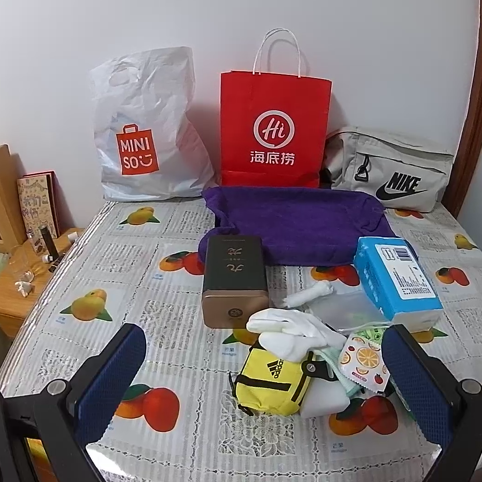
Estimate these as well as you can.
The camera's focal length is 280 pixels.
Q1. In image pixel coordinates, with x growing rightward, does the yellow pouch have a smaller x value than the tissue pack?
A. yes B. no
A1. A

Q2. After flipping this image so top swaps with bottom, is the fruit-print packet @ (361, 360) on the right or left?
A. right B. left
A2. A

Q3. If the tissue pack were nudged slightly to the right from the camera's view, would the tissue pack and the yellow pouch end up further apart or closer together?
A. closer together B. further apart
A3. B

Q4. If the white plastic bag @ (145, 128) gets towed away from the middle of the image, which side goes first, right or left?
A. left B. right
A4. A

